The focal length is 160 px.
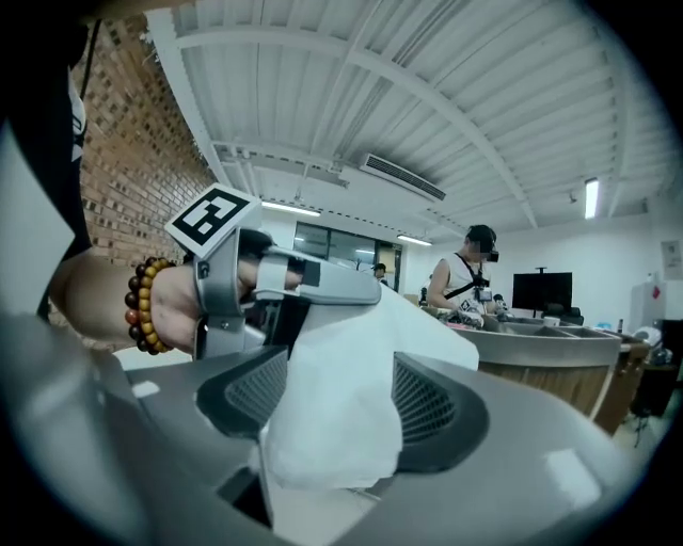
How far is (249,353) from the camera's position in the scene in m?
0.078

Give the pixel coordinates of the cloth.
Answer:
(333, 367)

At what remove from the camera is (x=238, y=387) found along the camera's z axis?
5.3 cm

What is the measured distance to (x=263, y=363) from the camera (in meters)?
0.074

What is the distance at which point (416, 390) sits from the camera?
2.68 inches

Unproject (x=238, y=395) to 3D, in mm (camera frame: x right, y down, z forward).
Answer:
(-45, 58, 52)

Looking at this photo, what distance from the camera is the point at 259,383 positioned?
0.226 feet

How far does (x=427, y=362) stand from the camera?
76 millimetres

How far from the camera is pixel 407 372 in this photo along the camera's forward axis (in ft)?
0.258

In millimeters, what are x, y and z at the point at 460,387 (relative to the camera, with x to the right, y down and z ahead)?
(51, 52, 48)

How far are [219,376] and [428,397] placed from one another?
0.317ft

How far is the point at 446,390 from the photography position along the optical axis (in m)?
0.050
